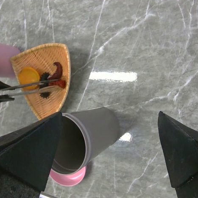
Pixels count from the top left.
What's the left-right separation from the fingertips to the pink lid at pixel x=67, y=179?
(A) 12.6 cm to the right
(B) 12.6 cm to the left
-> B
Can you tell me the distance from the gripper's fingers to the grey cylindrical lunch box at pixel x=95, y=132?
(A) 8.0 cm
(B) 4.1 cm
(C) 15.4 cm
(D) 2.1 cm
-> C
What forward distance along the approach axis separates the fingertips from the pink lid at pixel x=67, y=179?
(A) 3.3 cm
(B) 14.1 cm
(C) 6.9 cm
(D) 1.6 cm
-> A
